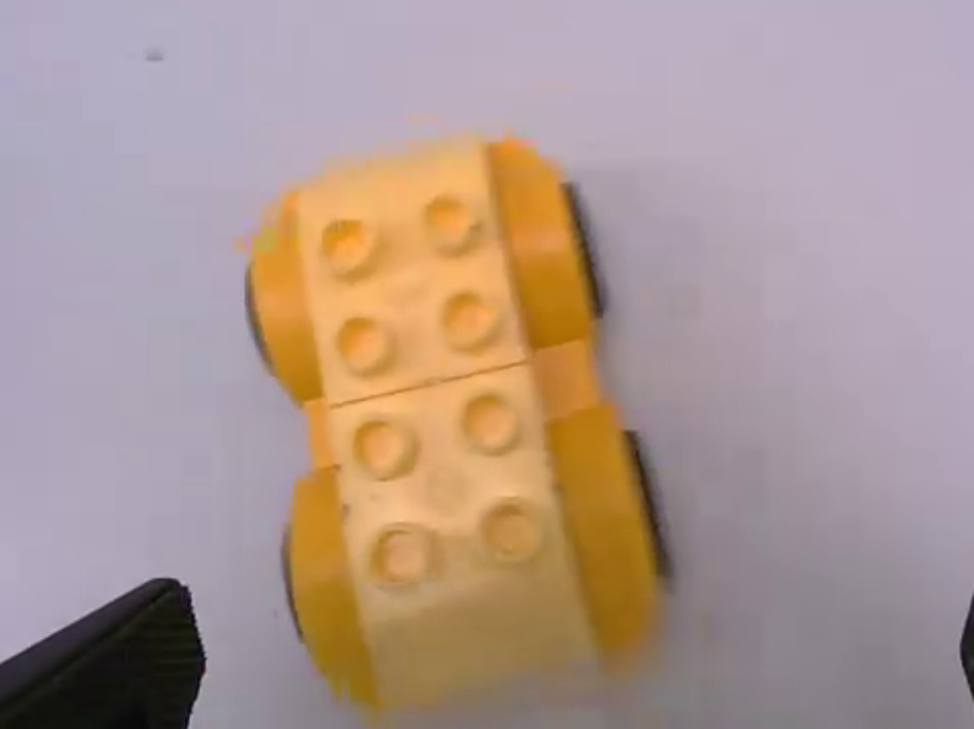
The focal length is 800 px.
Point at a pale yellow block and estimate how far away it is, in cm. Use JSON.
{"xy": [463, 571], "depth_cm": 11.3}
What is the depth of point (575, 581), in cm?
11.6
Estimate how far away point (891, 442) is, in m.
0.153
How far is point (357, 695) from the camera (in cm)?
12.2
